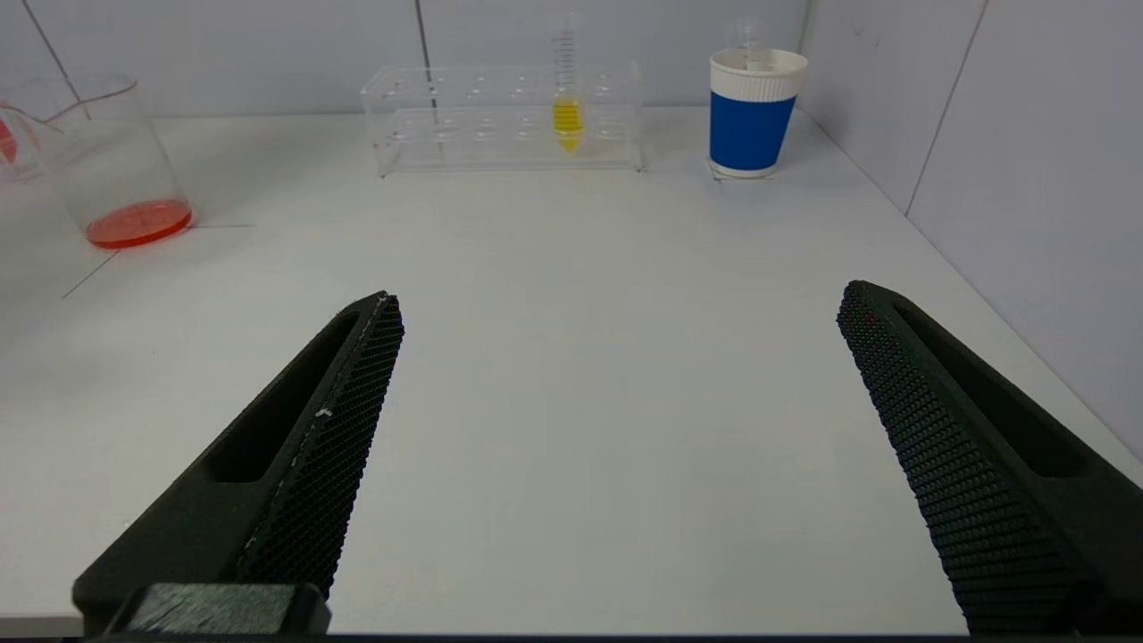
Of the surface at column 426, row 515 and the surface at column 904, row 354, the surface at column 904, row 354 is higher.
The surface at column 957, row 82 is ten centimetres above the table.
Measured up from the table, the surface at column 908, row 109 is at seven centimetres.
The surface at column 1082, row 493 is fifteen centimetres above the table.
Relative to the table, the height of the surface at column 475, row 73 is four centimetres.
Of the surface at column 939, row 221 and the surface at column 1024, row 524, the surface at column 1024, row 524 is higher.
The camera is twenty-one centimetres above the table.
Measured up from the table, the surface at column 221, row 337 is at zero centimetres.
